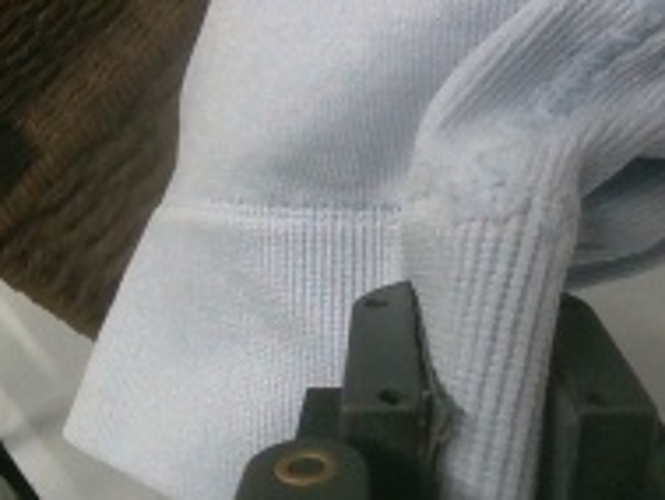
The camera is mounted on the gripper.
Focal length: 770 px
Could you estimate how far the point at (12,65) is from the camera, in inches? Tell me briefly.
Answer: The camera sees the point at (12,65) at a depth of 19.0 inches.
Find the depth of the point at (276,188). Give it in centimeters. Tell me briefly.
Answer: The point at (276,188) appears at a camera distance of 12.7 centimeters.
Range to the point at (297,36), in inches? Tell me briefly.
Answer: The camera is separated from the point at (297,36) by 5.0 inches.
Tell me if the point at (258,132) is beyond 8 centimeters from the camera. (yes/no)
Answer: yes
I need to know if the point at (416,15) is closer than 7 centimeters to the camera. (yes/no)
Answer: no
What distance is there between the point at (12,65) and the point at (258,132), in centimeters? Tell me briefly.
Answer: The point at (258,132) lies at a distance from the point at (12,65) of about 40.9 centimeters.
